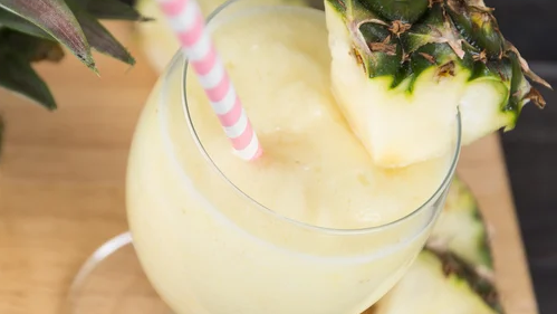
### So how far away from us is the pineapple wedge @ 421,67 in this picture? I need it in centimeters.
34.0

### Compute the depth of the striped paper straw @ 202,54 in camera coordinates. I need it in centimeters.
30.5

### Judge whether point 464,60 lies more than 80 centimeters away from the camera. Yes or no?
No

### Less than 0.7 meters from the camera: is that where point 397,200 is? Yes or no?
Yes

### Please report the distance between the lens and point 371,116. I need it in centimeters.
34.7

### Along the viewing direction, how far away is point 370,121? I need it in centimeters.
34.8

